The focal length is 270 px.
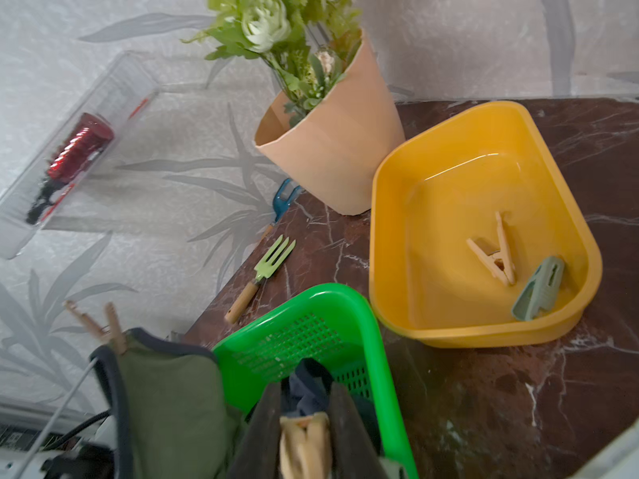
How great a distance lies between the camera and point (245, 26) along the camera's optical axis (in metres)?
0.30

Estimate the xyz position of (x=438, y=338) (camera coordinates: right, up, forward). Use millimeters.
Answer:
(92, -72, 215)

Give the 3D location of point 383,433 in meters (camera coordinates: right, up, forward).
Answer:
(0.039, -0.112, 0.168)

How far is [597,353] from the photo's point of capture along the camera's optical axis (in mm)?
206

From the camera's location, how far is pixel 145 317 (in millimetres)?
630

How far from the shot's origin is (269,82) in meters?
0.57

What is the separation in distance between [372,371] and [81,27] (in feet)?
2.06

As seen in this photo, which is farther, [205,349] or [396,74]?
[396,74]

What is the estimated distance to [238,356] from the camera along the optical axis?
1.075 ft

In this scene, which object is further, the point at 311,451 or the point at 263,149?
the point at 263,149

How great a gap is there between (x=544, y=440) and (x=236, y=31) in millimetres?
456

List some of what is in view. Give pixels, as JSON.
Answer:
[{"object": "clothespin", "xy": [114, 327]}]

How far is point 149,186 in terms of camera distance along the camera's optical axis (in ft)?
1.76

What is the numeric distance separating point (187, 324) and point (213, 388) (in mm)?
462

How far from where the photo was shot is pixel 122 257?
562 mm

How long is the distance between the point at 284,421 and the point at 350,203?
1.183ft

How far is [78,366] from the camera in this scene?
1.973 feet

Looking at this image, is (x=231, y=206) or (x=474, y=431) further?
(x=231, y=206)
